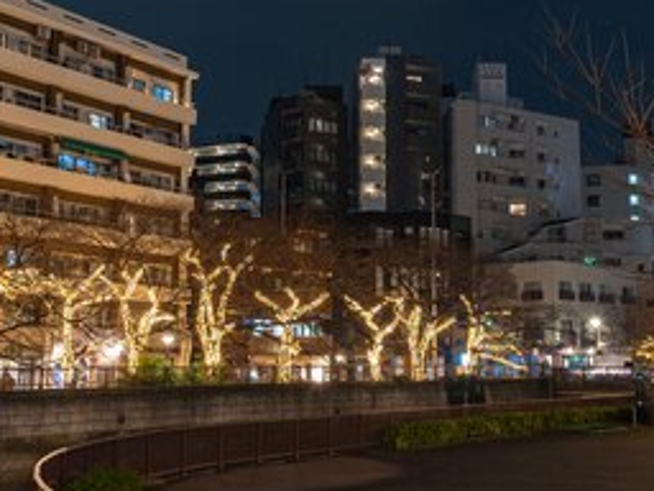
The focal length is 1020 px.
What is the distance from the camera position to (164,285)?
173 feet

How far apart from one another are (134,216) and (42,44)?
10.4m

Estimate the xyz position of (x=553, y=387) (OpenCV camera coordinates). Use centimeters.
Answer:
(1100, 683, 4964)

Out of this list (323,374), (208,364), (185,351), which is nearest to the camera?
(208,364)

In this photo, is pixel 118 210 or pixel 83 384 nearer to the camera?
pixel 83 384

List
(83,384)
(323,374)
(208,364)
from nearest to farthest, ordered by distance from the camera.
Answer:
1. (83,384)
2. (208,364)
3. (323,374)

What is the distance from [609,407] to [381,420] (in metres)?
12.9

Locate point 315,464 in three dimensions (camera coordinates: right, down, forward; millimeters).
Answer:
(-259, 5293, 25289)

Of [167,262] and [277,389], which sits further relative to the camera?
[167,262]

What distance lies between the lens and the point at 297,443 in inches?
1041

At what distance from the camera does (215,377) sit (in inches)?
1501

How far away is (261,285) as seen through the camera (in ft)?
170

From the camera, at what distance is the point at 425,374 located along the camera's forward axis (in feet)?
179

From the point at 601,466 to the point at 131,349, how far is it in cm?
2243

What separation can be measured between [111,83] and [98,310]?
49.5 ft

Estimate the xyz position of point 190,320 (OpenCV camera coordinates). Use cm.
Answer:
(-621, 339, 4717)

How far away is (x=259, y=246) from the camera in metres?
48.5

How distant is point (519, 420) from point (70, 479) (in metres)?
19.8

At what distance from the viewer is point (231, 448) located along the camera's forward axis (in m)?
24.2

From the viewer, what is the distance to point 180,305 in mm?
44928

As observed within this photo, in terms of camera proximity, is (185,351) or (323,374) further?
(323,374)

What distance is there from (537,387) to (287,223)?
16763 millimetres

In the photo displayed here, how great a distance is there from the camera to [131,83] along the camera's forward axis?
2376 inches
